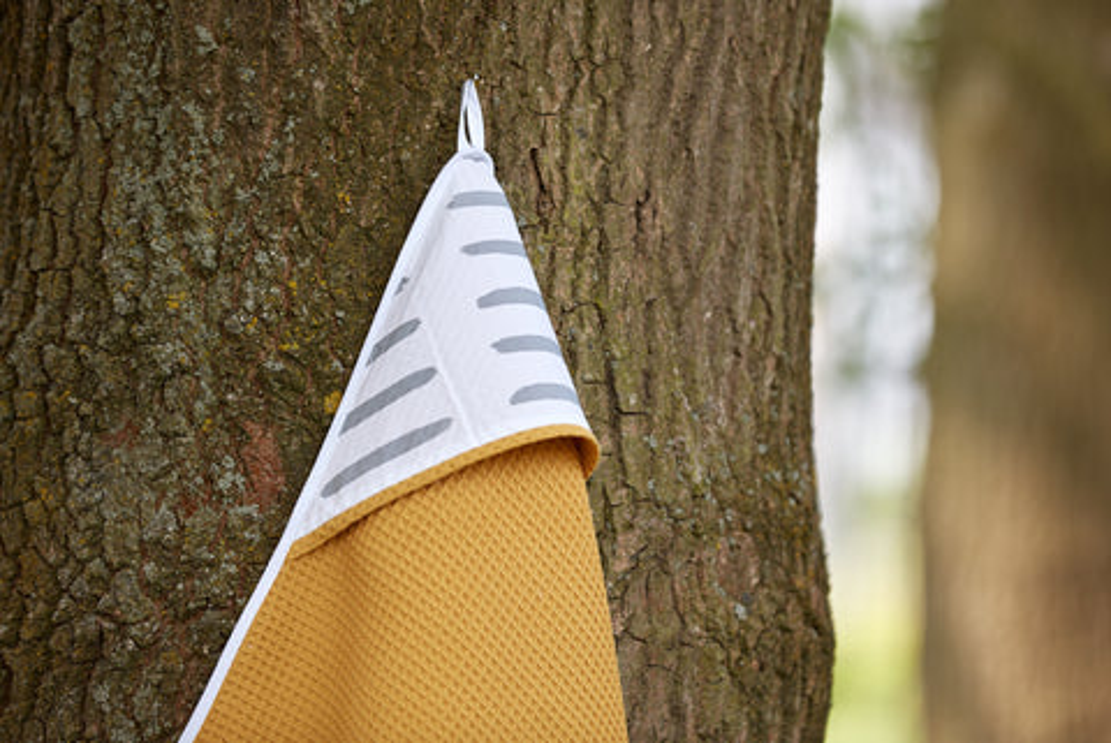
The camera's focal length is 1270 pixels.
What does the hanging loop measure across? Answer in a sentence.
Answer:
It's about 1.3 cm across.
So how long's the hanging loop? Answer in a sentence.
Answer:
I make the hanging loop about 4.2 cm.
If I'm looking through this camera, how far away is the hanging loop? Tell me briefly.
Answer:
79.9 cm, roughly.
